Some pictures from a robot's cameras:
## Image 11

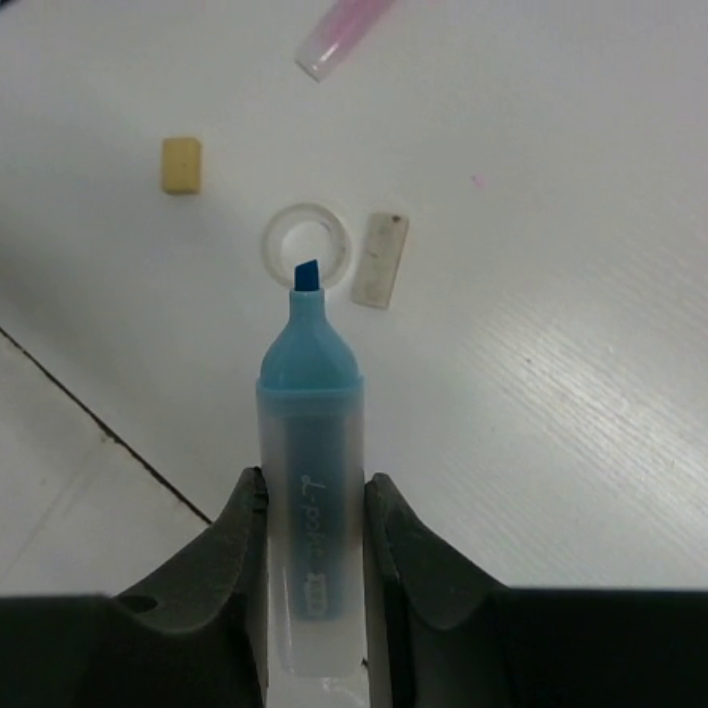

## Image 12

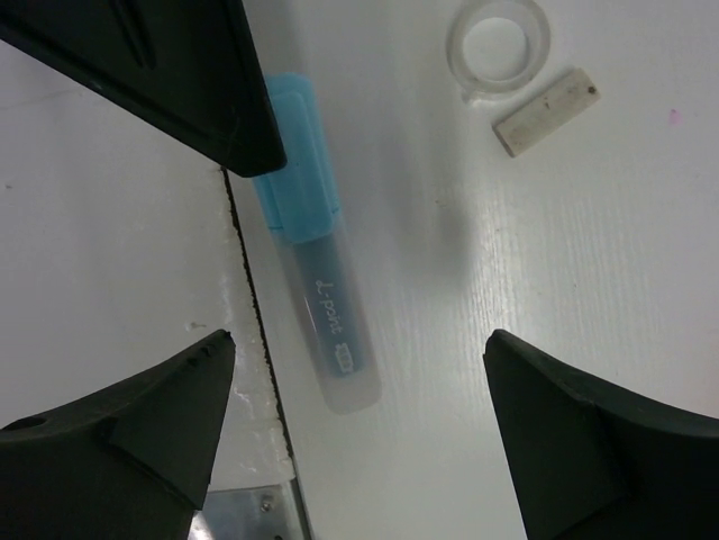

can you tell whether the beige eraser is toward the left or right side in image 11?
left
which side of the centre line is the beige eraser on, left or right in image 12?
right
